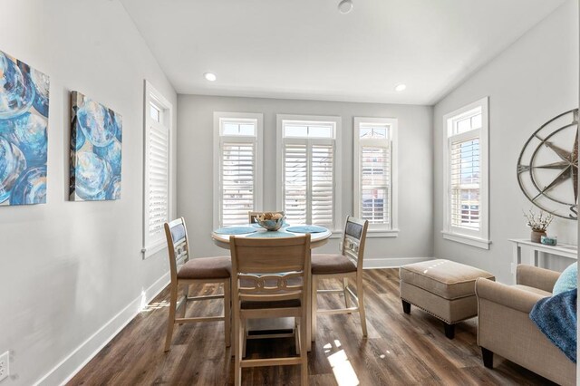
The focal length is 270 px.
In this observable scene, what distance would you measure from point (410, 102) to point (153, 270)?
434 cm

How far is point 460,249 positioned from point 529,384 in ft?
7.78

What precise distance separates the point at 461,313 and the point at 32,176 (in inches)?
123

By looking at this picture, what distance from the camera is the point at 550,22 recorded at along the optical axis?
8.64ft

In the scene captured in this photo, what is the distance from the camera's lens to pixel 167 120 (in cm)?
363

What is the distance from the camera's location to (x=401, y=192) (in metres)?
4.36

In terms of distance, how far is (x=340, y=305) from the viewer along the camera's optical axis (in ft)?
9.51

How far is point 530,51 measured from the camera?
284 cm

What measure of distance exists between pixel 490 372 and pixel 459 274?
75 cm

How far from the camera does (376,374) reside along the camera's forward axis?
5.98 feet

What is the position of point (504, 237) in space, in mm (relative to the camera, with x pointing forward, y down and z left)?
(3203, 525, -2507)

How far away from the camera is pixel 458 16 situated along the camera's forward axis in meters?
2.73

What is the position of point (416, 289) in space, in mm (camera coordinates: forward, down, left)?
(2588, 912, -1195)

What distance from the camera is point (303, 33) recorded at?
9.53 ft

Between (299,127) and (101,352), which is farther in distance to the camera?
(299,127)

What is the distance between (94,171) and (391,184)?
3815 millimetres

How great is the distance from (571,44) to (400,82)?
5.52 ft

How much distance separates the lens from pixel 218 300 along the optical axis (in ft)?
10.0

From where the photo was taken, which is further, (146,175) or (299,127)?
(299,127)

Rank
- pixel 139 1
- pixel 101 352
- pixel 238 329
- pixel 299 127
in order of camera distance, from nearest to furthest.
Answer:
pixel 238 329 → pixel 101 352 → pixel 139 1 → pixel 299 127

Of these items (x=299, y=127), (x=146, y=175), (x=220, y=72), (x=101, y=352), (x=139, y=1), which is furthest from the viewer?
(x=299, y=127)

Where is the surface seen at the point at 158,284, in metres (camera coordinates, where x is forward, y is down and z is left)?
(3.26, 1.08, 1.57)

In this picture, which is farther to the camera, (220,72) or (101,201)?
(220,72)
